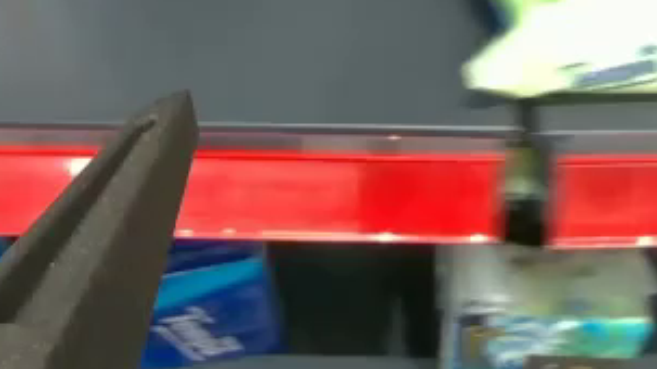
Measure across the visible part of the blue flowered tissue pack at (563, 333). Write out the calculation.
True span ≈ 14.0 cm
Endpoints: (443, 330), (649, 336)
Apparent span = √((649 - 443)² + (336 - 330)²) = 206 px
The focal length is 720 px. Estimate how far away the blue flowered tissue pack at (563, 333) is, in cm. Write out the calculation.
Depth = focal length · true span / apparent span = 720 · 14.0 / 206 = 48.9 cm
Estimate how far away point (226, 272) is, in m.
0.556
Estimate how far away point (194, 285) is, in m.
0.560
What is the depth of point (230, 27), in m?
0.331
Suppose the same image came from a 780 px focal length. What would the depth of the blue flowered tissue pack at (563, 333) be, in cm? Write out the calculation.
Depth = focal length · true span / apparent span = 780 · 14.0 / 206 = 53.0 cm
